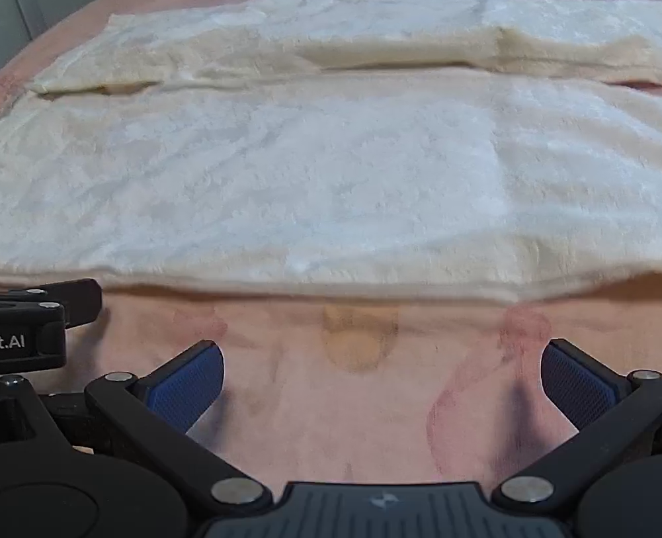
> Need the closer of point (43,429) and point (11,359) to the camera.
Point (43,429)
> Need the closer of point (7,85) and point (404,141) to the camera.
Point (404,141)
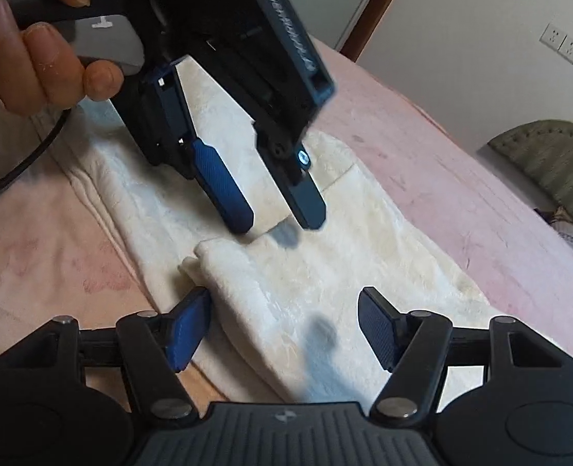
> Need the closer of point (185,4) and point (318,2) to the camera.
Point (185,4)
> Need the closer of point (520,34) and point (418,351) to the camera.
Point (418,351)
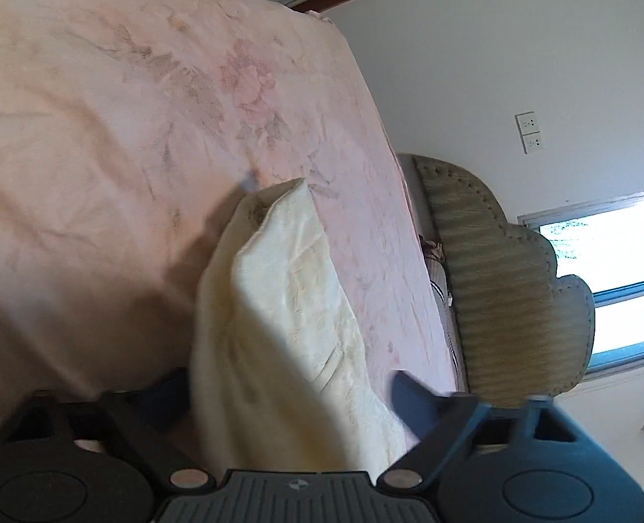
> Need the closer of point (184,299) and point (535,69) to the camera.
Point (184,299)
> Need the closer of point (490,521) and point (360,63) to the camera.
Point (490,521)
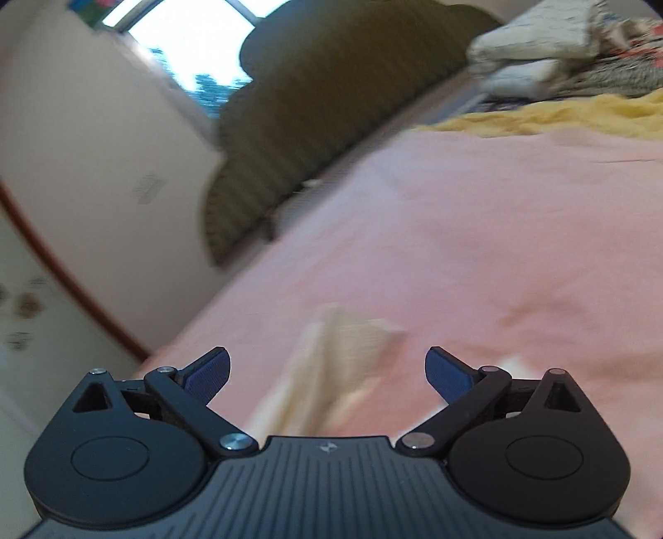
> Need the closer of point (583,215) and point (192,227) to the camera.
Point (583,215)
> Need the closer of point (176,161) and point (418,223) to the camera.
Point (418,223)
